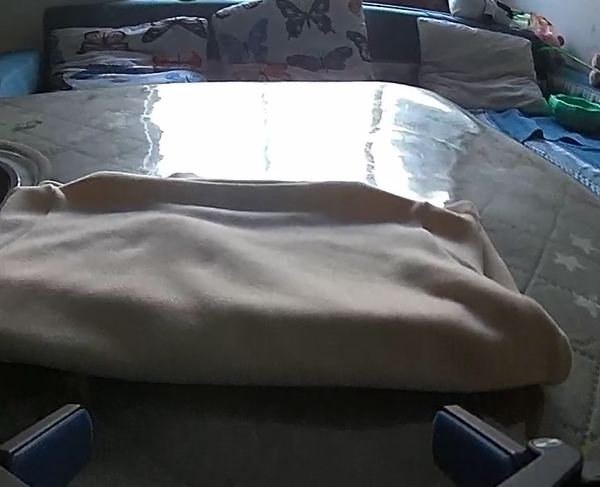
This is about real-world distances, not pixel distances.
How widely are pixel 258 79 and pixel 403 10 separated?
0.807 m

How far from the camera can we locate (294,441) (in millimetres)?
174

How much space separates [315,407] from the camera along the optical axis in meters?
0.190

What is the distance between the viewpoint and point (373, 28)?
7.081ft

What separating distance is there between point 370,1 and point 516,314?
2721 millimetres

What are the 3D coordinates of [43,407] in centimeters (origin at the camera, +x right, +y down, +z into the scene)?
(-9.7, 6.1, 17.5)

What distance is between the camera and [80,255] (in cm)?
22.6

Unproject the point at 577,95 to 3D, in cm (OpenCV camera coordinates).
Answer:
(130.5, -71.1, 215.1)

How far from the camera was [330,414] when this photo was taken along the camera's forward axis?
18.7cm

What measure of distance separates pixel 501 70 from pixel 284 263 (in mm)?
2311

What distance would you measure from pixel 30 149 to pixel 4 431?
0.332 metres

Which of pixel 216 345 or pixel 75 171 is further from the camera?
pixel 75 171

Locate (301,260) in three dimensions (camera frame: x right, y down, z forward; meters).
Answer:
(0.000, 0.008, 0.239)

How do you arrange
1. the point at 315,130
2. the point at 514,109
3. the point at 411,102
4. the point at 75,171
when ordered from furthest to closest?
the point at 514,109 > the point at 411,102 > the point at 315,130 > the point at 75,171

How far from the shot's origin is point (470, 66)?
218.0cm

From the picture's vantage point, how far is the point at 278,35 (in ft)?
6.483

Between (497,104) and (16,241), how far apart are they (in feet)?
7.203

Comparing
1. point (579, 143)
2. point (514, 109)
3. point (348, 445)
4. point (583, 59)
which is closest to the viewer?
point (348, 445)

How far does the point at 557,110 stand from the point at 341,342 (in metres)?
2.176

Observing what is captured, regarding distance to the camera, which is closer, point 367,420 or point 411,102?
point 367,420

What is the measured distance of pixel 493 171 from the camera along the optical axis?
0.441m

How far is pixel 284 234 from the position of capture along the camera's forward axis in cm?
26.5

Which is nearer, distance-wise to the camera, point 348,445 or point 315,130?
point 348,445
